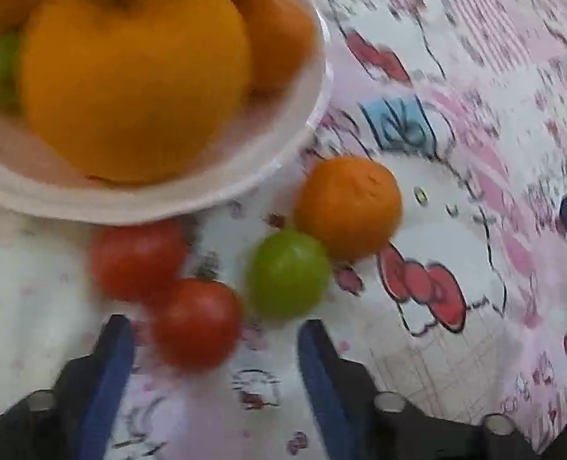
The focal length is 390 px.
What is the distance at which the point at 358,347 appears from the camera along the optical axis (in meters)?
0.163

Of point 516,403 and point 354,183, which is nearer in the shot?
point 354,183

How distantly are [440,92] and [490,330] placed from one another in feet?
0.490

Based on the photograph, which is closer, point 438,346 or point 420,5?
point 438,346

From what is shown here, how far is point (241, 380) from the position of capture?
141mm

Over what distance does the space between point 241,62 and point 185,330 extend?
8.9 cm

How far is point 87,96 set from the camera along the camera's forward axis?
9.3cm

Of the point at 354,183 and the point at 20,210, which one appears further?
the point at 354,183

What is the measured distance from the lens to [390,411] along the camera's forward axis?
78 millimetres

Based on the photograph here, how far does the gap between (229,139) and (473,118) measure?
0.573 feet

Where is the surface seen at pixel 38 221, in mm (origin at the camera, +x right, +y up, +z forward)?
(-90, 3, 124)

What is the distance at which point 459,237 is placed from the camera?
0.204 metres

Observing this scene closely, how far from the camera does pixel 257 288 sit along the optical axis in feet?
0.466

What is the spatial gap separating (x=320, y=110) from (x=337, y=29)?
92mm

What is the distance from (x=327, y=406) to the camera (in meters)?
0.090

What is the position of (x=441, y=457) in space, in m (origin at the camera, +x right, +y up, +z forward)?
(0.035, -0.047, 0.067)

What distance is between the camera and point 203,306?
0.406 feet

